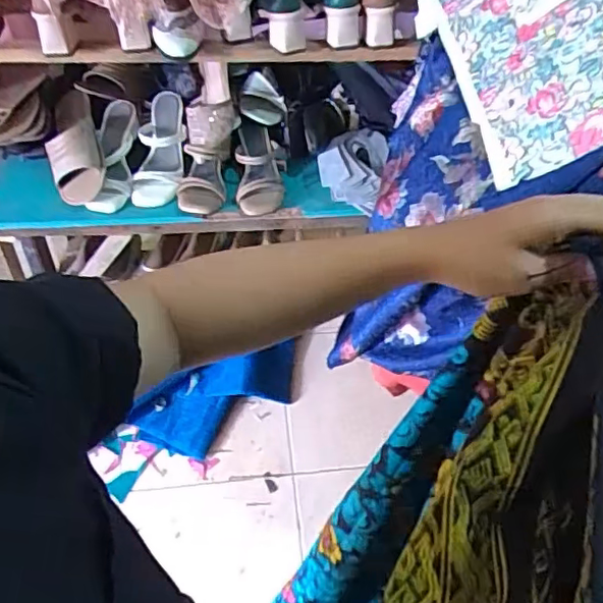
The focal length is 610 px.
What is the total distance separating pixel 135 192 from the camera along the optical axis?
1143 mm

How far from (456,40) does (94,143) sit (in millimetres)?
673

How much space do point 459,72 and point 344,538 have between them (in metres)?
0.623

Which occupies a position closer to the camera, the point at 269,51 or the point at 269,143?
the point at 269,51

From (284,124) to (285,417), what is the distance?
74.7 cm

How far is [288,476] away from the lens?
1446mm

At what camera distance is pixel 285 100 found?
1217mm

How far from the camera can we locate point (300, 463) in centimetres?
147.3

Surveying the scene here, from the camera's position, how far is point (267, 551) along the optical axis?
1343 millimetres

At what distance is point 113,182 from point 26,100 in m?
0.256

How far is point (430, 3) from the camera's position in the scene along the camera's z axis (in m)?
0.923

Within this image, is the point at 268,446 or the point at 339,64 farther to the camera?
the point at 268,446

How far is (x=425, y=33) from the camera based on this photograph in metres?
0.969

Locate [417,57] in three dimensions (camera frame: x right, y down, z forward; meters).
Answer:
(0.197, -0.415, 1.031)

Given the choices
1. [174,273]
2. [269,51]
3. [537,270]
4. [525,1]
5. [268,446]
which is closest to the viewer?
[537,270]

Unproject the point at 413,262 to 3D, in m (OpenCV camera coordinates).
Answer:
(0.072, -0.025, 0.389)

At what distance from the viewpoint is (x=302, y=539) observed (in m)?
1.353

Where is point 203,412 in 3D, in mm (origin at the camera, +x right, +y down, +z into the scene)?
(-250, 281, 1540)

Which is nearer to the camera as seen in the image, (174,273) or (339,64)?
(174,273)

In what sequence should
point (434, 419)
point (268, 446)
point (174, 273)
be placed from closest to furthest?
point (174, 273) → point (434, 419) → point (268, 446)

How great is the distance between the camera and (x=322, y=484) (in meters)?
1.423

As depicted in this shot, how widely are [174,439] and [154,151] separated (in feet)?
2.348

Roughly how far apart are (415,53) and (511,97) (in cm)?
34.8
